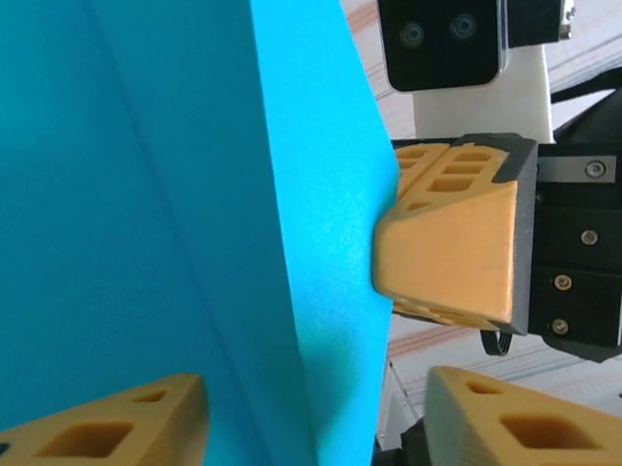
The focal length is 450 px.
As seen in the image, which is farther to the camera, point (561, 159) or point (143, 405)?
point (561, 159)

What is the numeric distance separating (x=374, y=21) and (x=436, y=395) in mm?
673

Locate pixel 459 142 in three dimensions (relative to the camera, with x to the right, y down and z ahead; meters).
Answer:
(0.052, -0.032, 0.156)

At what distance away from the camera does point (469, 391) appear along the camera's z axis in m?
0.08

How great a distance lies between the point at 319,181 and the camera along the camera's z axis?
0.08m

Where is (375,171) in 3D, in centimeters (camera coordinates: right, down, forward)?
(1.4, -1.4, 9.8)

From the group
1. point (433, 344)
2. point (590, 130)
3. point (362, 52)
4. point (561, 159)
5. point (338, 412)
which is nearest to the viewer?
point (338, 412)

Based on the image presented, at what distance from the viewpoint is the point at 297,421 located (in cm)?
9.7

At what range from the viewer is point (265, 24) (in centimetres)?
6.8

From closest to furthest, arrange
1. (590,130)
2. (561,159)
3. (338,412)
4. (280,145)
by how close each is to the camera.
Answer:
1. (280,145)
2. (338,412)
3. (561,159)
4. (590,130)

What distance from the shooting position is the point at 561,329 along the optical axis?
0.495 feet

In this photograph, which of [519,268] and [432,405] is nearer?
[432,405]

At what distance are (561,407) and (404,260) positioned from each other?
0.04m

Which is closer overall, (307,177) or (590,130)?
(307,177)

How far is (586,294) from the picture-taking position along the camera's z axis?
147 mm

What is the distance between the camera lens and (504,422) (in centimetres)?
7.1

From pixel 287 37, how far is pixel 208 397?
0.08 metres

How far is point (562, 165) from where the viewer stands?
15.5 centimetres

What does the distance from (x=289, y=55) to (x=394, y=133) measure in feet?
2.14

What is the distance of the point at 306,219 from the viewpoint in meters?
0.08

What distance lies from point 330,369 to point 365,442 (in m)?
0.03

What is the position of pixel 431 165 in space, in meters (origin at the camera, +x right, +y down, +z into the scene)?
(0.035, -0.020, 0.131)

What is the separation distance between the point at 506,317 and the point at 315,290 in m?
0.05
